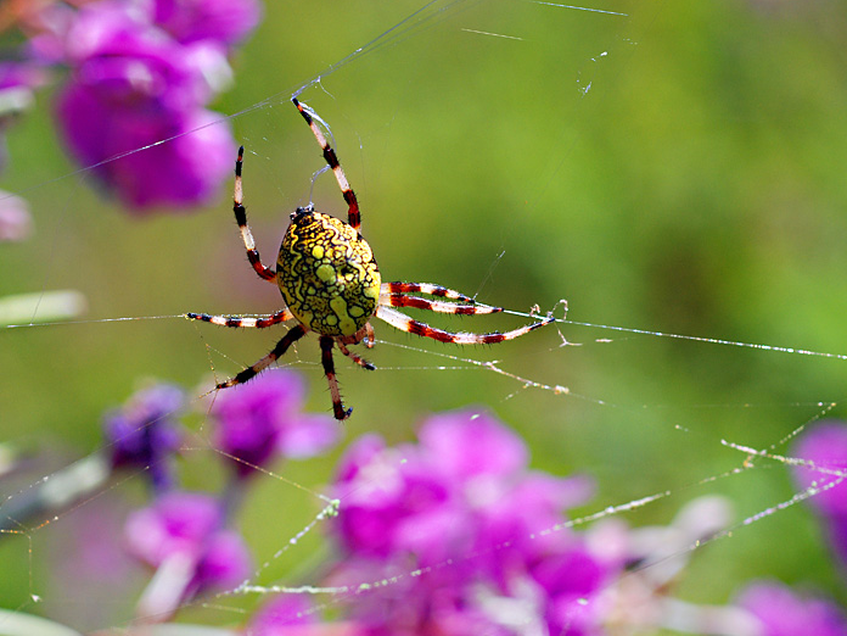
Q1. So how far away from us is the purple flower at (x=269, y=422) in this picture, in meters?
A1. Roughly 0.127 m.

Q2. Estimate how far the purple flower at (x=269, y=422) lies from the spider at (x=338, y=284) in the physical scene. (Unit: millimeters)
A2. Roughly 17 mm.

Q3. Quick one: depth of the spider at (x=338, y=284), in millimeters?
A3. Roughly 123 mm.

